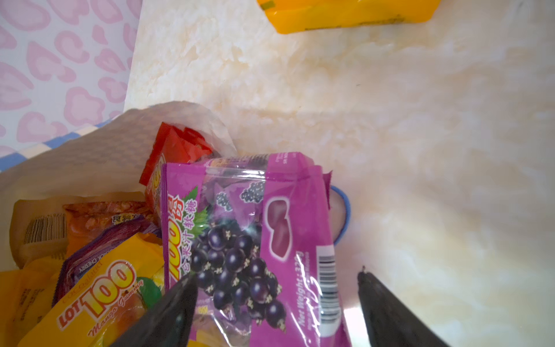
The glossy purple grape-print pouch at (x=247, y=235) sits 4 centimetres from the gripper's fingertips.
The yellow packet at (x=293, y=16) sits 19 centimetres from the gripper's fingertips.
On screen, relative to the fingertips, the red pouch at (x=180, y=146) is higher.
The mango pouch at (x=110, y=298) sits 21 centimetres from the gripper's fingertips.
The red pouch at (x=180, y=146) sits 20 centimetres from the gripper's fingertips.
